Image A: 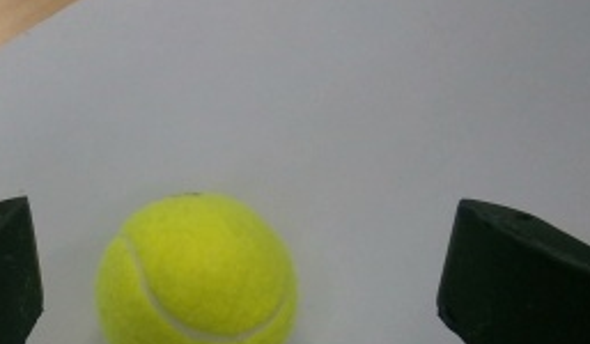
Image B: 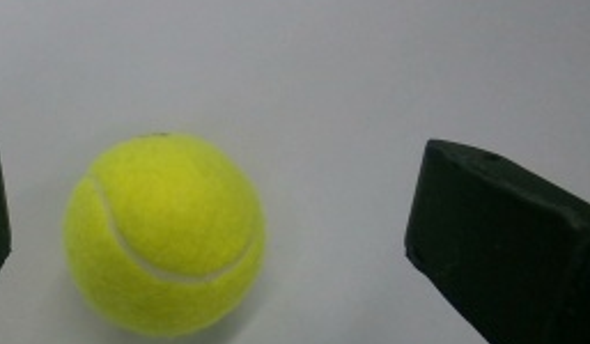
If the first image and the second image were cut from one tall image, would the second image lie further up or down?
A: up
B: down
B
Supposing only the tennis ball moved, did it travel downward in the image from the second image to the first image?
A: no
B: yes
B
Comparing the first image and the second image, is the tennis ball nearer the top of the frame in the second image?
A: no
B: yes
B
